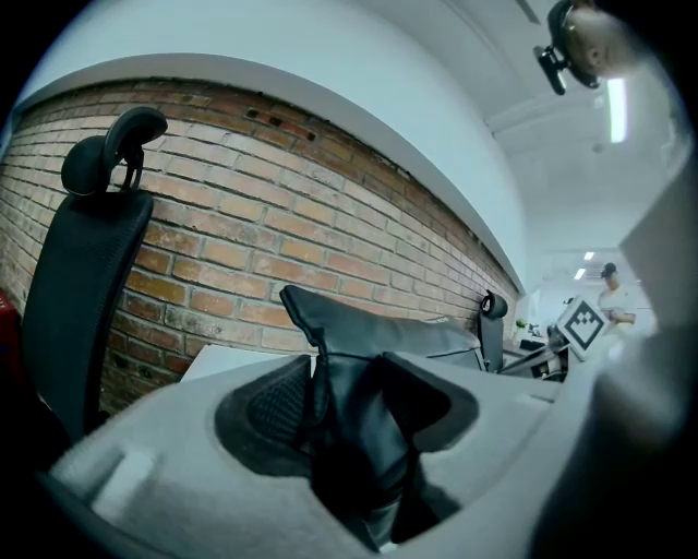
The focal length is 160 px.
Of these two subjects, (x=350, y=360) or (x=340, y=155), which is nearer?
(x=350, y=360)

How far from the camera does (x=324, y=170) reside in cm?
42.7

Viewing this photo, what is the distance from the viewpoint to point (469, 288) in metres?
0.850

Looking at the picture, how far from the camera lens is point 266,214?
36.6cm

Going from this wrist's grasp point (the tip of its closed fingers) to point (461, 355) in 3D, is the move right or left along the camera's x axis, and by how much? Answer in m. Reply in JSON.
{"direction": "right", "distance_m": 0.120}

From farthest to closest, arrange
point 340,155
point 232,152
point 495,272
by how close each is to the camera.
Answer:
point 495,272 > point 340,155 > point 232,152

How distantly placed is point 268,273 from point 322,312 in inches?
12.80

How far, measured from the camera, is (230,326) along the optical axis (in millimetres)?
334

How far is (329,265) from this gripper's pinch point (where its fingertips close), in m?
0.351

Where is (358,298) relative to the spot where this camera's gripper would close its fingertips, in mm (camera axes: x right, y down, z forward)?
(23, 12, 381)

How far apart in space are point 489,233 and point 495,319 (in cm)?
58.1

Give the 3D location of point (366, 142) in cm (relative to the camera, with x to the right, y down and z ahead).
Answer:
(6.2, -44.1, 45.0)

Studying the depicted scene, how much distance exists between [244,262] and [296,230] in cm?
14.7

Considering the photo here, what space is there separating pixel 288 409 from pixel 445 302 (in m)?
0.823

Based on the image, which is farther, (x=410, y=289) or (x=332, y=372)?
(x=410, y=289)

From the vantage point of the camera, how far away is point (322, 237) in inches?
17.08

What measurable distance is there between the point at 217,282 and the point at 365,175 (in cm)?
52.8

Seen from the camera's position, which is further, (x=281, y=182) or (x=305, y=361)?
(x=281, y=182)

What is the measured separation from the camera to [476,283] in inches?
35.35

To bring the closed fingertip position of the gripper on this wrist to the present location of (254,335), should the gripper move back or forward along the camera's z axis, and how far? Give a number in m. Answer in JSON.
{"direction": "forward", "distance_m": 0.250}

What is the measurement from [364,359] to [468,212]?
2.757ft

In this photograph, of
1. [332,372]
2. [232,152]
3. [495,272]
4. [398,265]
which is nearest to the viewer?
[332,372]

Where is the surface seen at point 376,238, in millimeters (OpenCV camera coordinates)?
(93, -124, 518)

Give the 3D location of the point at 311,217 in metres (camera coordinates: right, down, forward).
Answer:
(-0.097, -0.158, 0.418)

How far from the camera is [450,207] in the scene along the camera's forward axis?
2.148 ft

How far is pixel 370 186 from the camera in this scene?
50.1 centimetres

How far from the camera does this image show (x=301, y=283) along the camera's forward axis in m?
0.413
